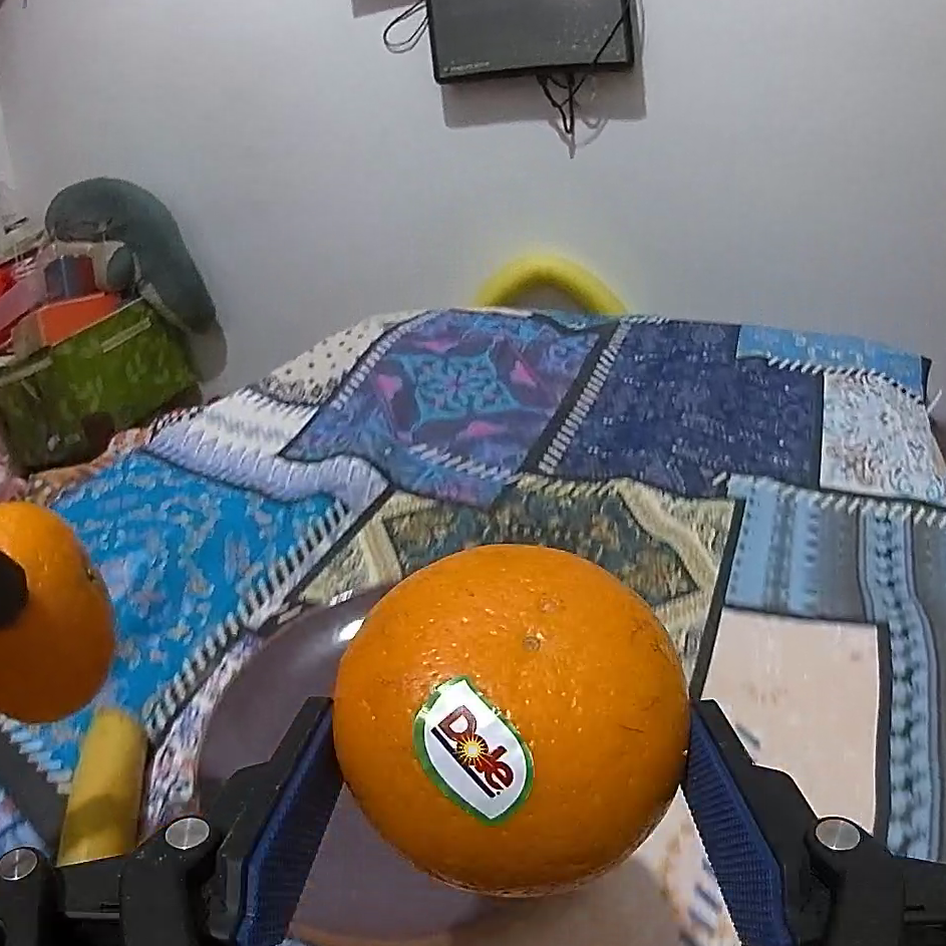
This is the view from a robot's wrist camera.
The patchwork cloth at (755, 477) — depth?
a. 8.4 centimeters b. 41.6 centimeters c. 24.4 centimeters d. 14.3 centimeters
b
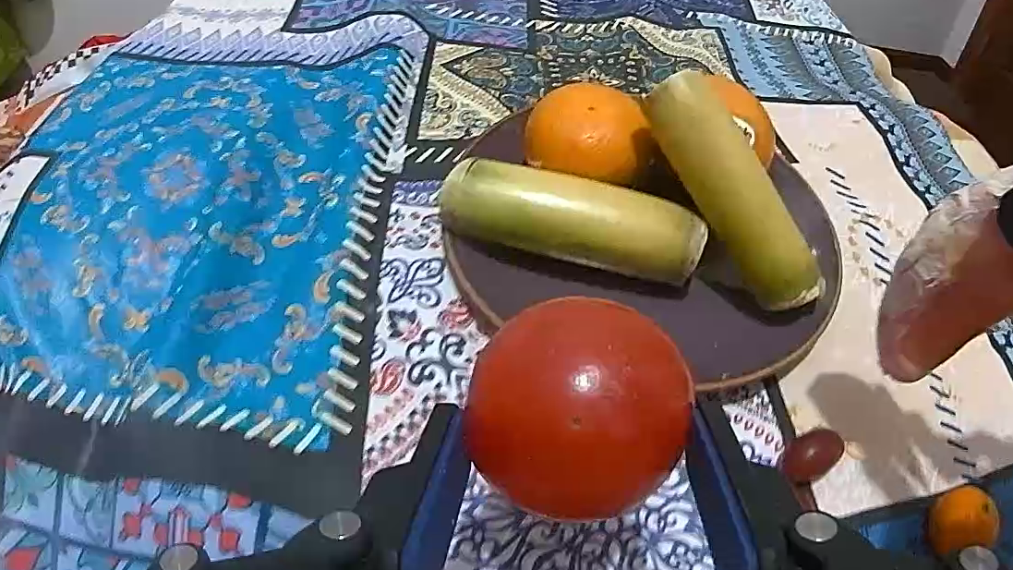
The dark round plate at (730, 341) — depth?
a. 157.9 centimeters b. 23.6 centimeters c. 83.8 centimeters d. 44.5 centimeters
b
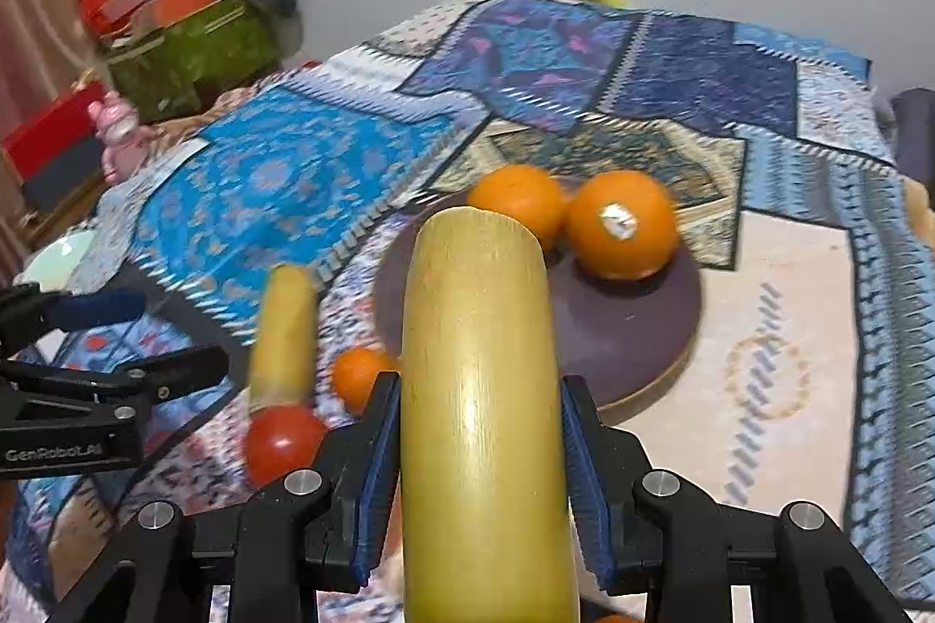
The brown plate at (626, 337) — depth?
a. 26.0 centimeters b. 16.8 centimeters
a
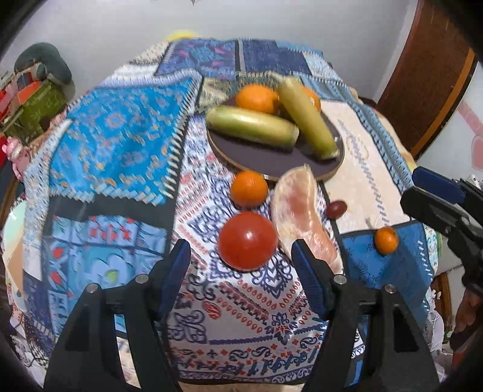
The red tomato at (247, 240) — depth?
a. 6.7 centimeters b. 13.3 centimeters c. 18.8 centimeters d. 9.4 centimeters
b
